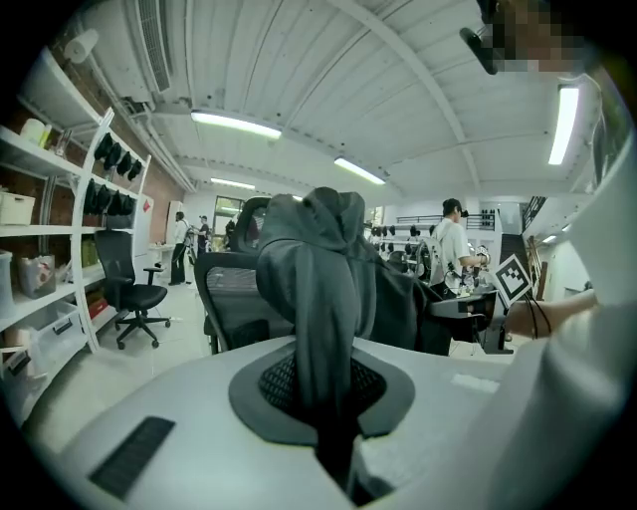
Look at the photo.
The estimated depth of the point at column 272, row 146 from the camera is 2576 millimetres.
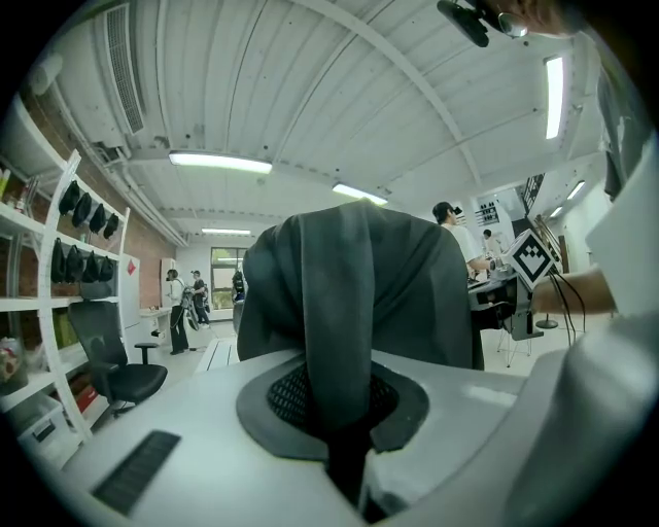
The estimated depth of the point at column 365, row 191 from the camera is 2485 millimetres.
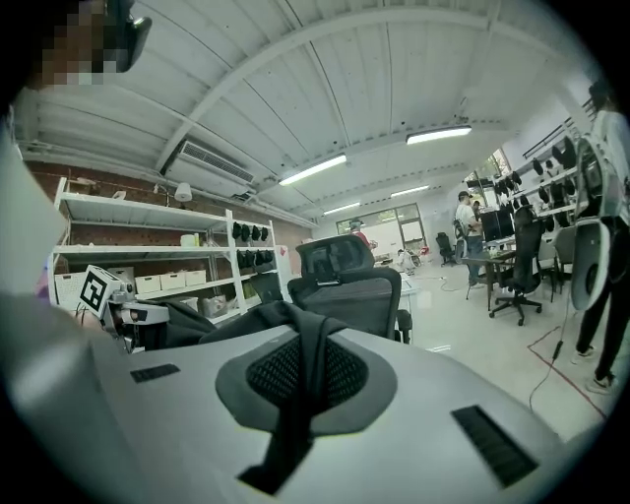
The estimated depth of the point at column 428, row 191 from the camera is 4576 millimetres.
